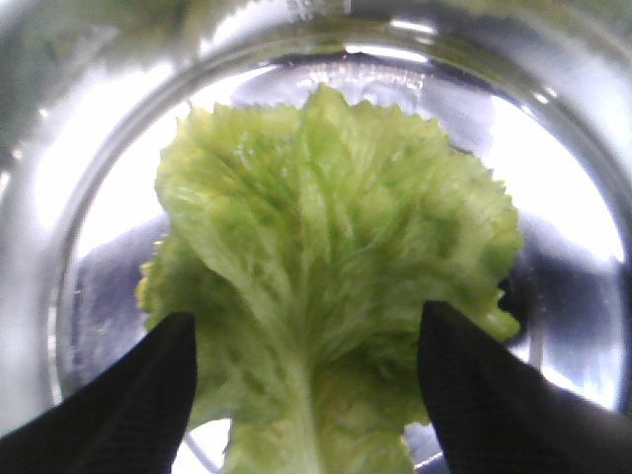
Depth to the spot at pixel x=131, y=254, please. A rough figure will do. 0.15 metres
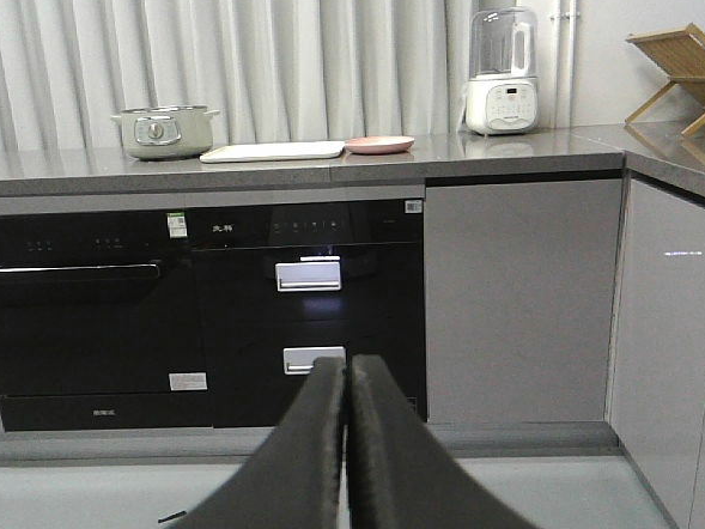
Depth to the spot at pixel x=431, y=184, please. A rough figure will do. 1.43 metres
